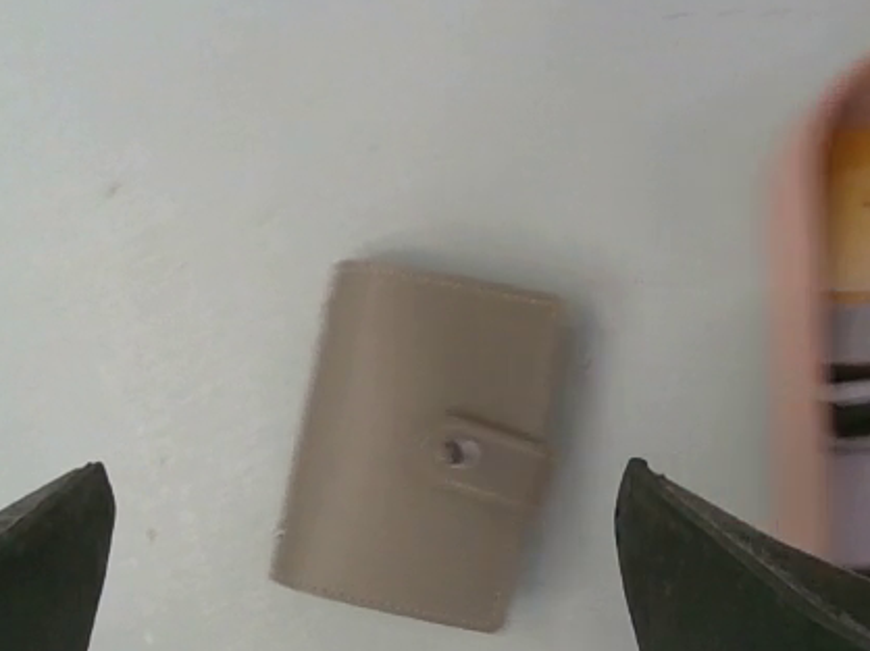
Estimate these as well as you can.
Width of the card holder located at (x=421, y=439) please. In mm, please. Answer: 78 mm
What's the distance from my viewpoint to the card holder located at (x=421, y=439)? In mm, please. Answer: 269 mm
